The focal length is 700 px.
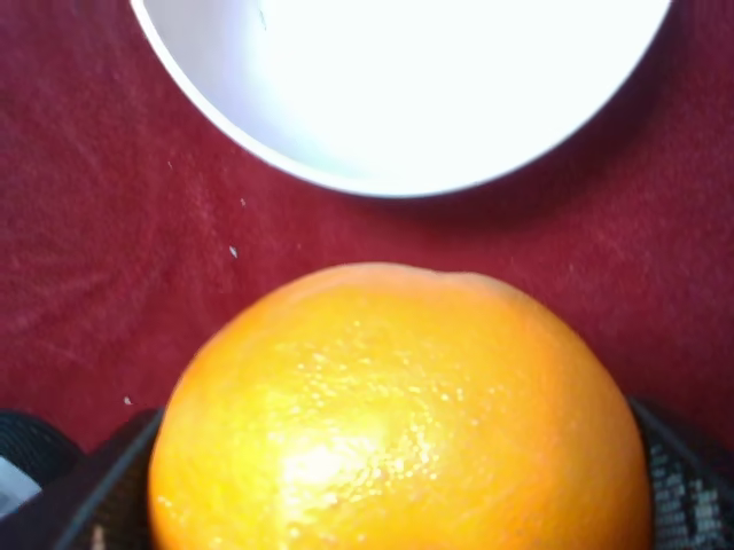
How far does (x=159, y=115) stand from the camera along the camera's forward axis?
25.9 centimetres

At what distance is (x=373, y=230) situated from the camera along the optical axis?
0.267 metres

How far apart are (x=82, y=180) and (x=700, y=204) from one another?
0.231 m

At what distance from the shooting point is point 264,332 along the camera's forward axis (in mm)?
89

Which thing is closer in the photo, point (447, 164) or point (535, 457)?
point (535, 457)

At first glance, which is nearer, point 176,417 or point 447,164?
point 176,417

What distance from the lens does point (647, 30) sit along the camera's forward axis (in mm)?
183

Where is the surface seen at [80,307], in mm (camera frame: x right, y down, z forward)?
(-114, 13, 278)

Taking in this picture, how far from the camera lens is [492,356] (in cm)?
8.4

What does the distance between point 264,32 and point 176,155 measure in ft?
0.196

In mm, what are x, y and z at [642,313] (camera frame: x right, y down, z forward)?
(106, 15, 272)

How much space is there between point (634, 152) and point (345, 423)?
0.216 m

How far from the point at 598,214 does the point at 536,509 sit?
20.6 centimetres

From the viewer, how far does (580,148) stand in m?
0.258

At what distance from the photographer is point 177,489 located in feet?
0.274

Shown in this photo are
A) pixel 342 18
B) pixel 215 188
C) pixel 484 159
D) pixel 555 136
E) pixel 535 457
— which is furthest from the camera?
pixel 215 188

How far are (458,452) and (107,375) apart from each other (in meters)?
0.239

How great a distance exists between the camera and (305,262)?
27.1 centimetres

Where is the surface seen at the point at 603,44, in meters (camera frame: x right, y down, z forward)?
(0.068, -0.067, 0.205)

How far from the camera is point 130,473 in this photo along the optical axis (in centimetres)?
8.7

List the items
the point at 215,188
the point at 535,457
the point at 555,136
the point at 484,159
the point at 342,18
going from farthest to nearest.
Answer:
the point at 215,188
the point at 342,18
the point at 484,159
the point at 555,136
the point at 535,457

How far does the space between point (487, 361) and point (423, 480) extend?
0.017 metres

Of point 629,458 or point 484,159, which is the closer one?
point 629,458
